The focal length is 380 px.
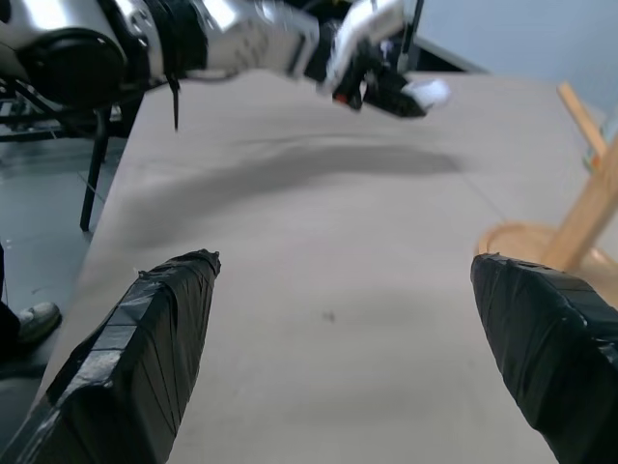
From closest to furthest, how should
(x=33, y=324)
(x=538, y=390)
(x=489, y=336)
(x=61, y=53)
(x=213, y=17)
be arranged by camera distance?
1. (x=538, y=390)
2. (x=489, y=336)
3. (x=61, y=53)
4. (x=213, y=17)
5. (x=33, y=324)

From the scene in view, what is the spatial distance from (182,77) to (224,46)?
0.152 feet

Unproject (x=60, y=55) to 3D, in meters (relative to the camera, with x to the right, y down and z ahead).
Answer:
(-0.160, -0.116, 0.248)

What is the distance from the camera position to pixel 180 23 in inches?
11.85

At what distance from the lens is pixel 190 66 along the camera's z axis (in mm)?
329

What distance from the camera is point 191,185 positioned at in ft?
1.30

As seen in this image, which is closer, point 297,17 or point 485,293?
point 485,293

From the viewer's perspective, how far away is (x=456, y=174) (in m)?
0.46

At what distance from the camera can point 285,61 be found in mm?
382

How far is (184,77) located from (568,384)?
35.4 centimetres

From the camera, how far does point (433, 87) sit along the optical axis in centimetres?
41.6

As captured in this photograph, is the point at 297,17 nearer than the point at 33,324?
Yes

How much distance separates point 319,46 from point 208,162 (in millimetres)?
173

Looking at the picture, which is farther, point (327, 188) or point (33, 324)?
point (33, 324)

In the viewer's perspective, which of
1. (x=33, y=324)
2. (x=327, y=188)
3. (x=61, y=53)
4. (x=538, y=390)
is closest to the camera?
(x=538, y=390)

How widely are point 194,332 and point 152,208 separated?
308mm

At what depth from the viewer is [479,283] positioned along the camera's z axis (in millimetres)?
98

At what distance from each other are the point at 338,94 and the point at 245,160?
128 millimetres

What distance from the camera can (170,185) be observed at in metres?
0.40

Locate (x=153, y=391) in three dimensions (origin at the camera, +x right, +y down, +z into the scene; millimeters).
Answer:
(-25, 27, 62)

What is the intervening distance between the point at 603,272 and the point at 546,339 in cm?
34.1

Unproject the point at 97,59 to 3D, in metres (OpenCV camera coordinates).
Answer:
(-0.143, -0.119, 0.261)

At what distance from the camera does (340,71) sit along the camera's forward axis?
0.39 metres
